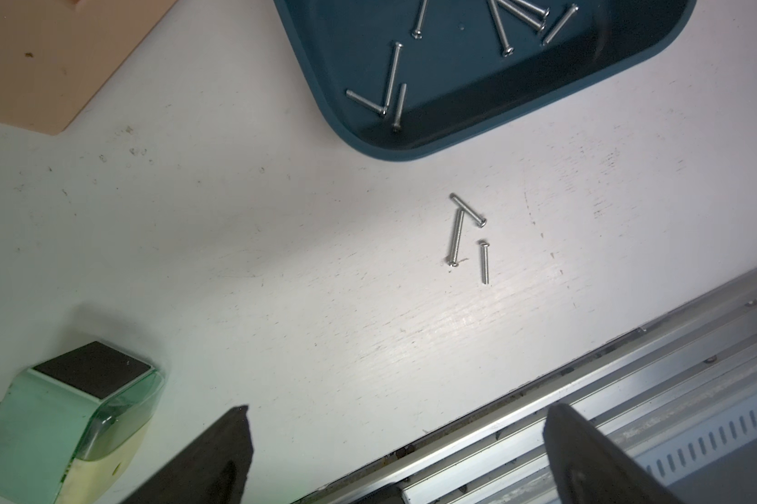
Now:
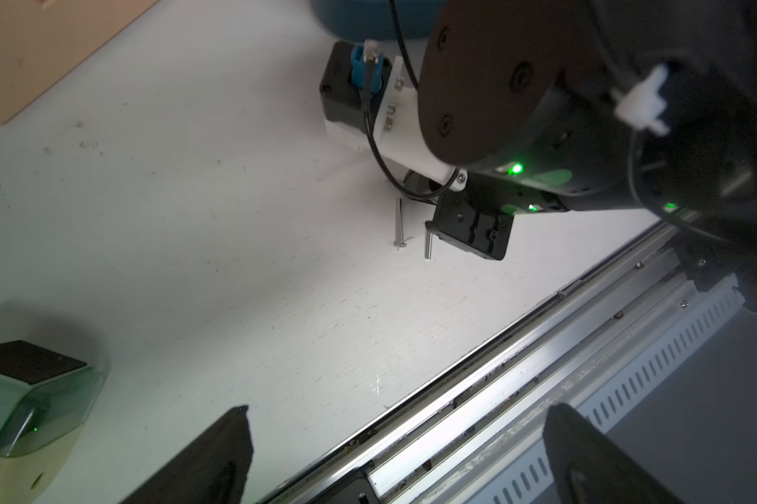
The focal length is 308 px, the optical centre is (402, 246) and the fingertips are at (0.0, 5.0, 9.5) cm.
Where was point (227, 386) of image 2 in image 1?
[273, 396]
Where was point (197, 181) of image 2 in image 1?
[242, 190]
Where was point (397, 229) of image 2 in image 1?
[451, 245]
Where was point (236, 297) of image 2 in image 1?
[281, 313]
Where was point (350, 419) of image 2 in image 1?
[388, 438]
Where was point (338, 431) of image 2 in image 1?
[376, 448]
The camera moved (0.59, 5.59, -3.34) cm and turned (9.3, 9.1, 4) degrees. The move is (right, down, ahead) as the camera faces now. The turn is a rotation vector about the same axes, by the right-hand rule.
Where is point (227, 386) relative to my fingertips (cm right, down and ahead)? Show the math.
In image 1: (273, 396)
Lens distortion: small
With the camera's turn undone = (273, 396) rotated by (-9.3, -9.1, -4) degrees = (208, 494)
Disparity in y = 494 − 386 = 108 px
Pixels from centre = 494 − 246 = 248 px
Depth = (focal length × move down − pixels from centre × move ahead) / disparity = (308 × 5.59 − 248 × (-3.34)) / 108 = (1721.72 − (-828.32)) / 108 = 2550.04 / 108 = 23.6 cm
Right of the camera ≈ -13.4 cm
Down from the camera ≈ 10.1 cm
Offset = (right, down, depth) − fingertips = (-13.4, 10.1, 23.6) − (0.0, 5.0, 9.5) = (-13.4, 5.1, 14.1) cm
Between the fingers? no
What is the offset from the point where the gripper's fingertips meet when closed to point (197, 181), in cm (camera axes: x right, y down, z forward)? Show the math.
In image 1: (242, 190)
Lens distortion: small
With the camera's turn undone = (242, 190) rotated by (-9.3, -9.1, -4) degrees = (174, 252)
Disparity in y = 252 − 181 = 71 px
Pixels from centre = 252 − 246 = 6 px
Depth = (focal length × move down − pixels from centre × move ahead) / disparity = (308 × 5.59 − 6 × (-3.34)) / 71 = (1721.72 − (-20.04)) / 71 = 1741.76 / 71 = 24.5 cm
Right of the camera ≈ -16.3 cm
Down from the camera ≈ -4.9 cm
Offset = (right, down, depth) − fingertips = (-16.3, -4.9, 24.5) − (0.0, 5.0, 9.5) = (-16.3, -9.9, 15.0) cm
Between the fingers? no
